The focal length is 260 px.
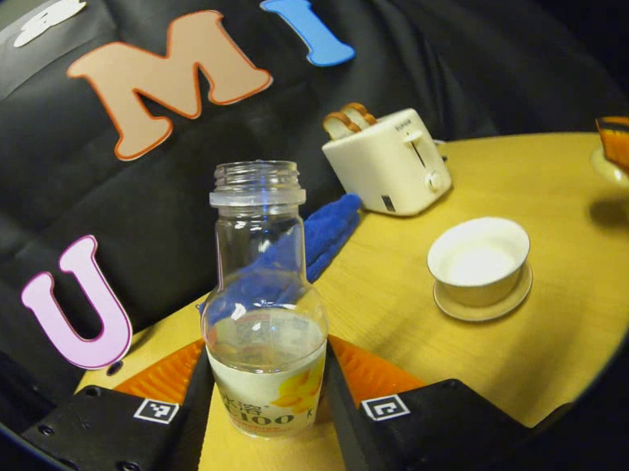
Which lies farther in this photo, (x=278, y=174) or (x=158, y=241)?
(x=158, y=241)

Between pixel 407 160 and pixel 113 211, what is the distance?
52.4 cm

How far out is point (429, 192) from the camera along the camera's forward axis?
1.221 feet

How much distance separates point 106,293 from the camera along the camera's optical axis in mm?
367

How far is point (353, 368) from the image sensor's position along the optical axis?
0.11 metres

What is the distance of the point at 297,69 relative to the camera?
44.7 centimetres

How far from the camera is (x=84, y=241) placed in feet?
1.17

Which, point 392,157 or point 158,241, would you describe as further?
point 158,241

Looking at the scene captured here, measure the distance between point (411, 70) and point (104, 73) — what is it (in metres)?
0.65

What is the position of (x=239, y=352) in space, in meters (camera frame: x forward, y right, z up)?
(0.096, -0.029, -0.056)

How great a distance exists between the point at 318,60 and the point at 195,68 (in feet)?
0.85

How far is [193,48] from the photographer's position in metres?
0.36

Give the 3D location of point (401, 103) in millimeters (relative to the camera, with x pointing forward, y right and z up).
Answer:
(475, 203, 317)

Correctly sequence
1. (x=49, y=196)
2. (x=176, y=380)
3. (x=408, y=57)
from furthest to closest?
(x=408, y=57) → (x=49, y=196) → (x=176, y=380)

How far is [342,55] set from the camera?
424mm

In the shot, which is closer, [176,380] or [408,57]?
[176,380]

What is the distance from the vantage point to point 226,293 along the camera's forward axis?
0.10 meters

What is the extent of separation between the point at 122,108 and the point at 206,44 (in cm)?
24.1

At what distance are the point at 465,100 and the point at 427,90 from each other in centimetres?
10.1

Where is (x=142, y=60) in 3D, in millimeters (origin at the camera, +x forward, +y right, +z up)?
(323, -328, 413)

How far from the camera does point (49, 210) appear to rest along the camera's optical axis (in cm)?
31.1

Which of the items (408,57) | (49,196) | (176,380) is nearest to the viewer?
(176,380)

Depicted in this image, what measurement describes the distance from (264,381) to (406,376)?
0.207 feet
